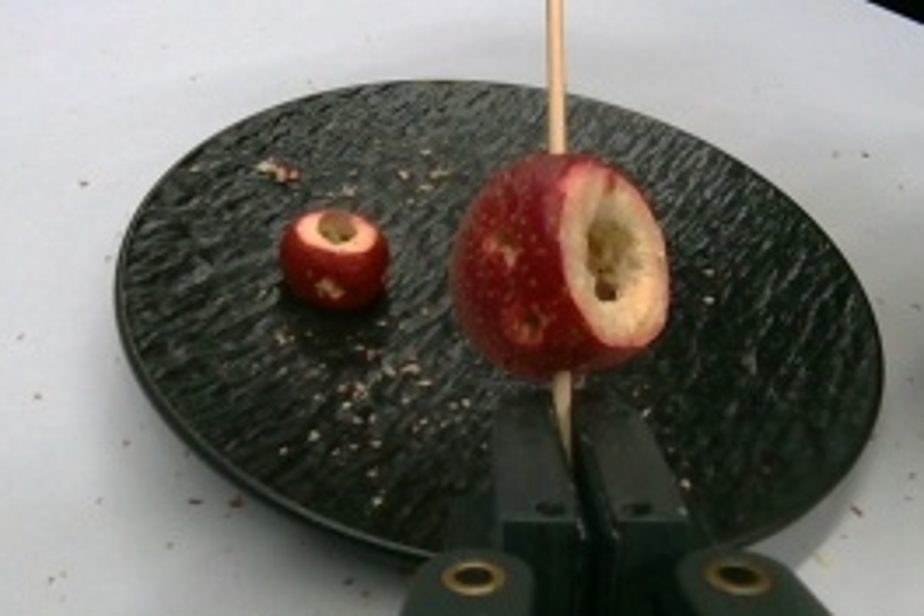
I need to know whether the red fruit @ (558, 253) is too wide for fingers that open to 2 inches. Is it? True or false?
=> false
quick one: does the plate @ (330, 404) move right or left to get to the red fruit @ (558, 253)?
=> right
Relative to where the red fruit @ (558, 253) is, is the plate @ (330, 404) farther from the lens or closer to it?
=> farther
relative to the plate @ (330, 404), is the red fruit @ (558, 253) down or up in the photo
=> up
